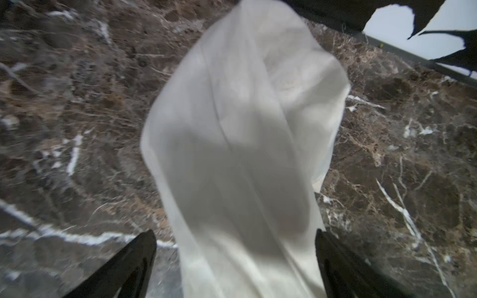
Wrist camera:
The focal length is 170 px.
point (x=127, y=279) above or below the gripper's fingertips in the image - below
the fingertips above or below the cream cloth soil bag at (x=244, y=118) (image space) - below
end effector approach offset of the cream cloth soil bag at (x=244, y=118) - 2.7 cm
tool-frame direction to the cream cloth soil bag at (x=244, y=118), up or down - up
